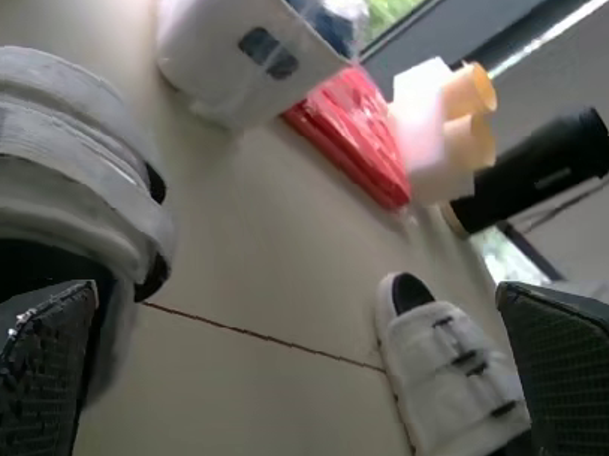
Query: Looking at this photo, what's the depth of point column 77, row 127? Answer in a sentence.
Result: The camera sees point column 77, row 127 at a depth of 0.128 m.
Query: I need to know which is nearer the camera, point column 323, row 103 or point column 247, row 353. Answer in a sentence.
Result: In the depth comparison of point column 323, row 103 and point column 247, row 353, the closer one is point column 247, row 353.
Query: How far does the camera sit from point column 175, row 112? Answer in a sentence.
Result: The distance between the camera and point column 175, row 112 comes out to 0.354 m.
